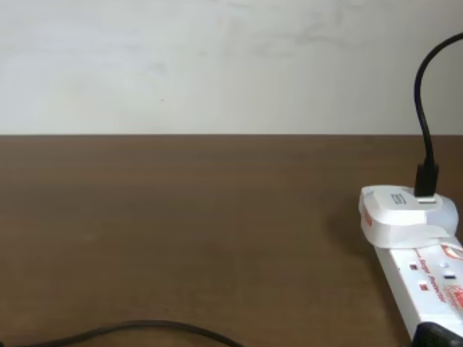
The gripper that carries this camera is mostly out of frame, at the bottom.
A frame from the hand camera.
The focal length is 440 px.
Which way must you shift to be aligned with the white adapter located at (408, 213): left or right?
Pretty sure it's right.
how far forward along the approach axis is the white adapter located at (408, 213) relative to the finger tips
Report lengths in meters.
Roughly 0.231m.
